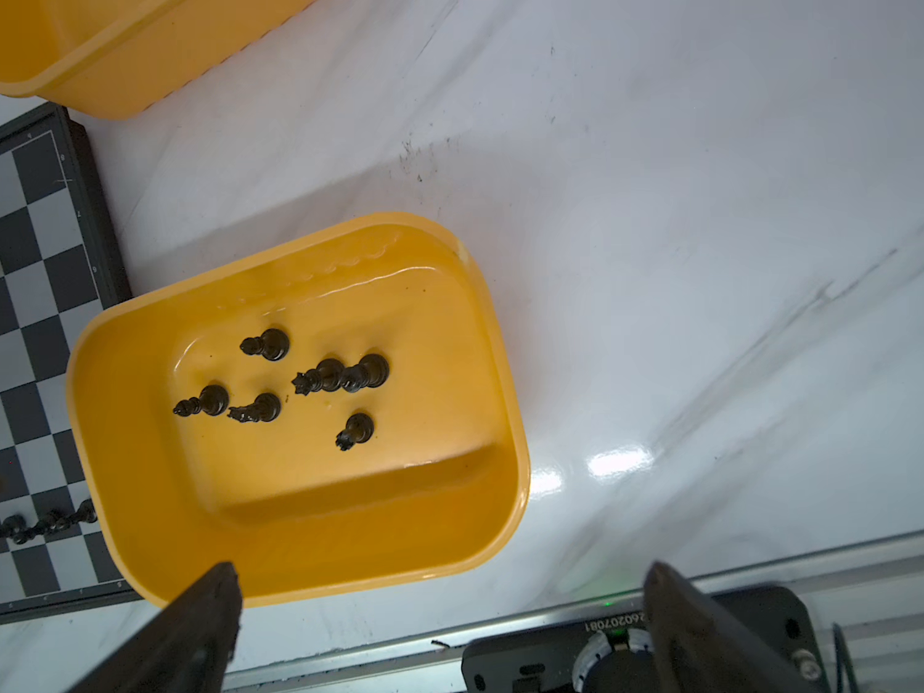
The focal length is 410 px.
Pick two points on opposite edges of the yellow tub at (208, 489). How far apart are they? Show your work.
True size ≈ 16.2 cm
Opposite edges: (250, 257), (348, 590)
Size in pixels = √((348 − 250)² + (590 − 257)²) = 347 px
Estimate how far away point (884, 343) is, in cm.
21.1
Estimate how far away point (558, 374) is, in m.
0.243
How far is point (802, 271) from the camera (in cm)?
21.5
